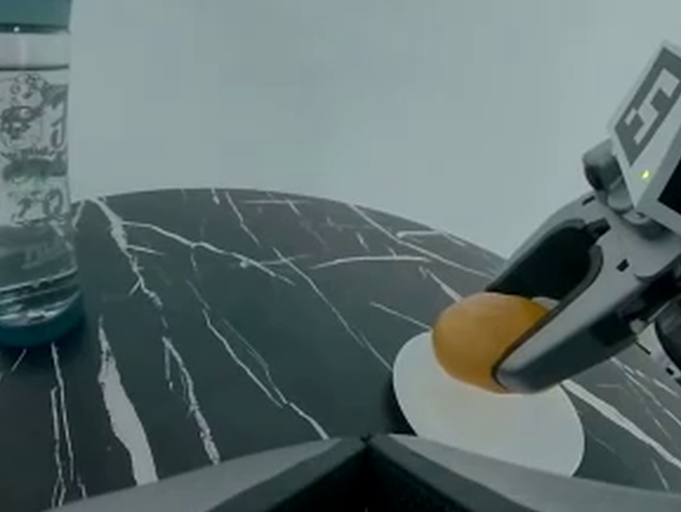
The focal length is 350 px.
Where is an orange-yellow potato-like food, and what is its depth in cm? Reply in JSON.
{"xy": [477, 329], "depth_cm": 20.5}
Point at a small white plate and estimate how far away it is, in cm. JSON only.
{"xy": [524, 430], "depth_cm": 23.0}
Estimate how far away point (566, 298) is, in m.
0.170
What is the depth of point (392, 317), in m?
0.325
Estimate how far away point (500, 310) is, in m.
0.208
